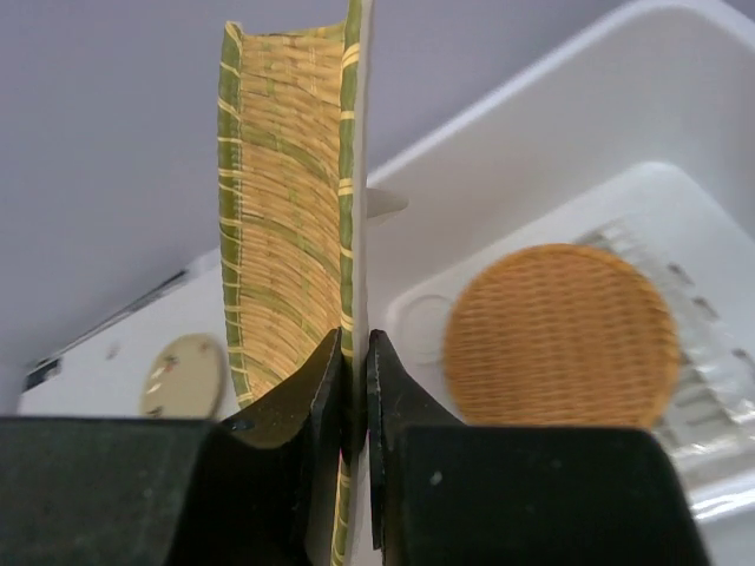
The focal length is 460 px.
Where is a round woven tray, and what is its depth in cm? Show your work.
Position in the image: (562, 336)
Opposite edges: (446, 333), (675, 336)
Span in pixels = √((675 - 446)² + (336 - 333)²) = 229 px
Physical span ≈ 16.9 cm
Distance = focal length × physical span / span in pixels = 460 × 16.9 / 229 = 33.9 cm
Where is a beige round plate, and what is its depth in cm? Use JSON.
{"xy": [184, 377], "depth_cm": 63.1}
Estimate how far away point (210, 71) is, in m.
0.47
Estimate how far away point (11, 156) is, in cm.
50.9
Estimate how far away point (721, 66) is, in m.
0.28
